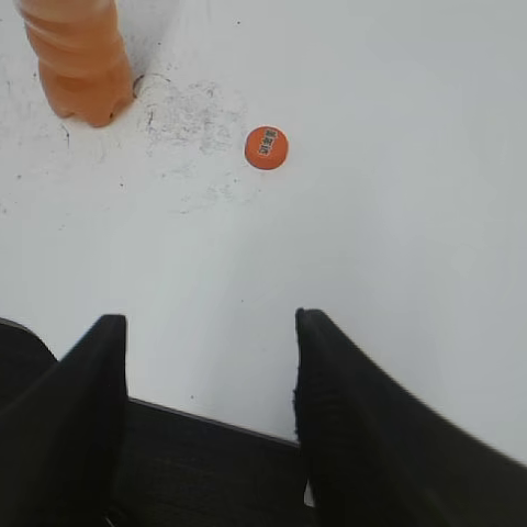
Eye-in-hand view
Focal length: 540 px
Input: What's the forward offset of the cap at (267, 148) from the fingertips along the tool axis, in cm? No need to be exact. Say it as you would aloud.
Output: Twenty-five centimetres.
Input: Which way, and how far, should the hand shift sideways to be centered on the cap at (267, 148), in cm? No need to be exact. Say it as you would aloud.
Output: Right: four centimetres.
